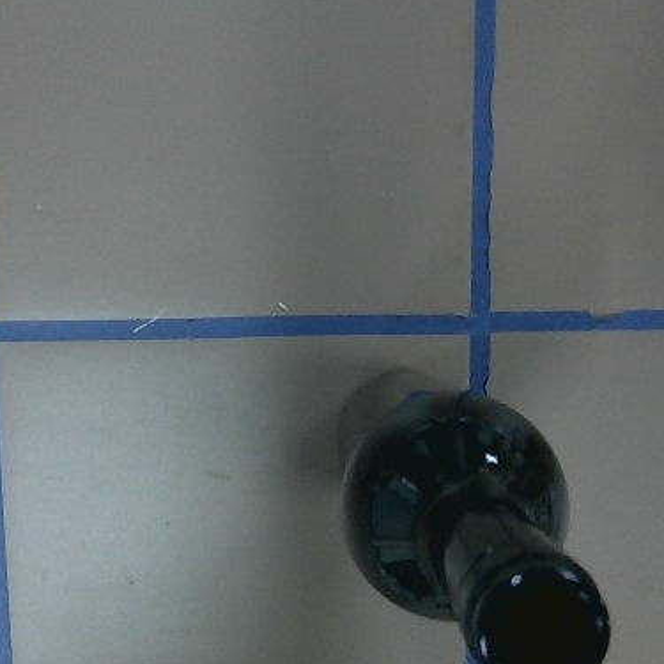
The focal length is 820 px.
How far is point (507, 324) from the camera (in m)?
0.401
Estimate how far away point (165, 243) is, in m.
0.392
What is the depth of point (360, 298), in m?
0.398
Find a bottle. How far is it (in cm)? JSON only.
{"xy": [454, 486], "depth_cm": 23.1}
